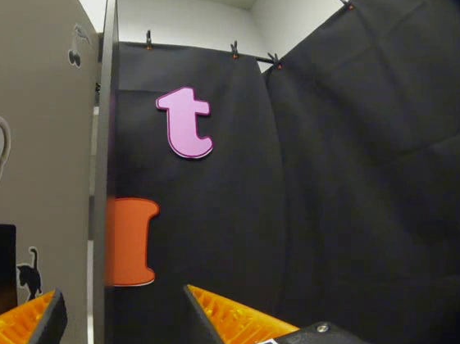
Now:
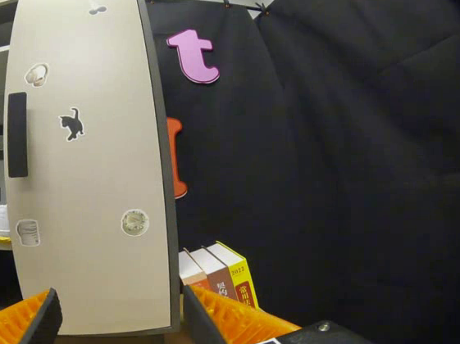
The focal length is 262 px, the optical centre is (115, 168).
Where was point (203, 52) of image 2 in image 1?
[198, 117]
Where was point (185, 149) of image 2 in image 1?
[158, 235]
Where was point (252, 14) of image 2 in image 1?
[262, 67]
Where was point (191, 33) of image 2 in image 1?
[187, 92]
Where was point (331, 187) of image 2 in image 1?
[320, 286]
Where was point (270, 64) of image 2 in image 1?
[274, 133]
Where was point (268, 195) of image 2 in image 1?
[246, 290]
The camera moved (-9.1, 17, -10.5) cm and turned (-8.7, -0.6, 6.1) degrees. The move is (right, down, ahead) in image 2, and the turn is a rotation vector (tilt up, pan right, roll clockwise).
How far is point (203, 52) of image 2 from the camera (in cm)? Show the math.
Match in image 1: (198, 117)
Lens distortion: too large to triangulate
Depth ≈ 91.0 cm
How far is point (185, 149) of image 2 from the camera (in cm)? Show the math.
Match in image 1: (158, 235)
Lens distortion: too large to triangulate
Depth ≈ 87.2 cm
